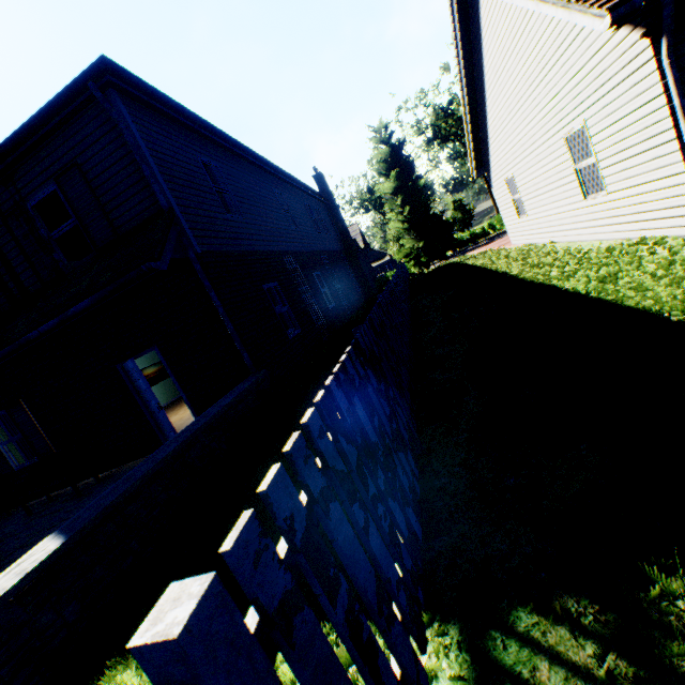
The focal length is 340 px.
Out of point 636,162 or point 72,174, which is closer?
point 636,162

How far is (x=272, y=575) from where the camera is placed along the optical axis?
0.86 meters

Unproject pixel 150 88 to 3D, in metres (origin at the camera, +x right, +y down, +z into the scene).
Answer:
(-3.80, -5.03, 6.78)

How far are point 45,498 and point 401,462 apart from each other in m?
11.2

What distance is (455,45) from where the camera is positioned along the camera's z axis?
10367mm

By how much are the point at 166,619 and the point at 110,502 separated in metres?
3.66

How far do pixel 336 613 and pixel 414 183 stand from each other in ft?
117

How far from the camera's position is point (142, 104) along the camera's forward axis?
23.1ft

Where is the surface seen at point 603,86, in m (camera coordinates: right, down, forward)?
(4.54, -4.46, 5.96)

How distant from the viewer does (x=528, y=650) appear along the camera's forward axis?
1.53m

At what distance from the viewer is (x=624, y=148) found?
19.9 feet

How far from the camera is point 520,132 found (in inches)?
382

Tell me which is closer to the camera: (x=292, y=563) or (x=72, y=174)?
(x=292, y=563)

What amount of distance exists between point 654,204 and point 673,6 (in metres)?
2.72

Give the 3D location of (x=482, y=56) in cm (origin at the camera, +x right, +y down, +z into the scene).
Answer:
(411, -843, 1009)

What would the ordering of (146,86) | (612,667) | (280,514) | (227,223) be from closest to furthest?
(280,514) < (612,667) < (146,86) < (227,223)

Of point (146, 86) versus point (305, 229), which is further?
point (305, 229)

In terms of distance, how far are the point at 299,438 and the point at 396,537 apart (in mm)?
944

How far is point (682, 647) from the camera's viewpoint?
1.31m

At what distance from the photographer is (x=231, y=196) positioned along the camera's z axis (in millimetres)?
9469

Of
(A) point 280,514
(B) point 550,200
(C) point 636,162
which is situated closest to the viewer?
(A) point 280,514

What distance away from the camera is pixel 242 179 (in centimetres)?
1064

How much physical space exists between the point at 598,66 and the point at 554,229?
4896 millimetres
